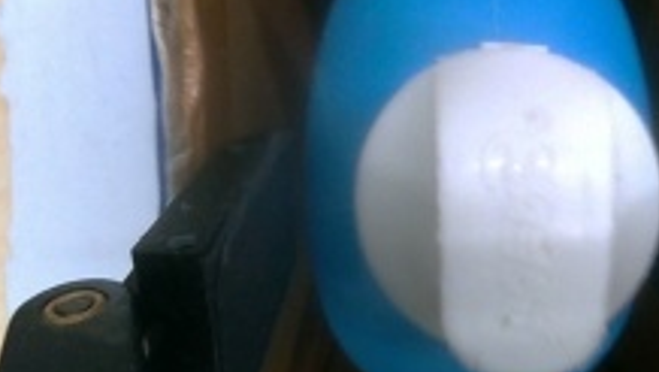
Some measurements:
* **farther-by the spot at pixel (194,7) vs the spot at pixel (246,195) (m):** 0.024
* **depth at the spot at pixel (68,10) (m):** 0.277
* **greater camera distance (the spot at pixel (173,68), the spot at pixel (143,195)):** spot at pixel (143,195)
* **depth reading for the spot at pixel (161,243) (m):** 0.071
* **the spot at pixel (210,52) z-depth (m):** 0.109
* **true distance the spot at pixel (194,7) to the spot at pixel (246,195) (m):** 0.039
